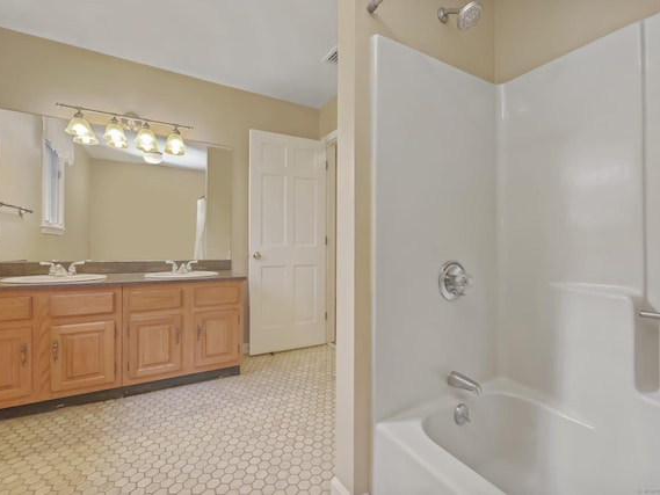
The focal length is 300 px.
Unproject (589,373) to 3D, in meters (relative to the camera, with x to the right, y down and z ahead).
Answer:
(0.99, 0.48, 1.16)

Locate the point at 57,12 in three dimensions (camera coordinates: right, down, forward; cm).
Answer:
(-176, -151, 192)

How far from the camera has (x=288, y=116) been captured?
3104 millimetres

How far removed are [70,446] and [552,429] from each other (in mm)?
2242

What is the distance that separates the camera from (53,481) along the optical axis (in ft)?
4.24

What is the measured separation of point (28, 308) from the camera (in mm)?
1718

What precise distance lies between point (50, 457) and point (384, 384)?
1.67 m

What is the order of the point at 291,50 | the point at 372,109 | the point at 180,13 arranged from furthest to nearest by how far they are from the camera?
1. the point at 291,50
2. the point at 180,13
3. the point at 372,109

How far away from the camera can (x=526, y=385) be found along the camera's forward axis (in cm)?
135

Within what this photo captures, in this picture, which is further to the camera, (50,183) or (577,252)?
(50,183)

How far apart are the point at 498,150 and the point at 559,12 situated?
23.3 inches

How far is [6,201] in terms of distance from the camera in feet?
6.70

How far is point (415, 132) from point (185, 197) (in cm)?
218

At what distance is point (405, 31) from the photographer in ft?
3.93

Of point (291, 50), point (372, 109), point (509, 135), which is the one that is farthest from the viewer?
point (291, 50)

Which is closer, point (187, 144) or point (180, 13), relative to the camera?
point (180, 13)

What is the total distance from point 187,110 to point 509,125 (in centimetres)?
252

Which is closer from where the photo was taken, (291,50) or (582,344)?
(582,344)

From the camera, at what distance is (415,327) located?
1.17 m

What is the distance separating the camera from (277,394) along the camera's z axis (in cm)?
207

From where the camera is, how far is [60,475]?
1326 millimetres

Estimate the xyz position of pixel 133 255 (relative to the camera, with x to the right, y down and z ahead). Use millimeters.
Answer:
(-1614, 68, 2462)

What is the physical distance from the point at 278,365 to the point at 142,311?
3.82 feet
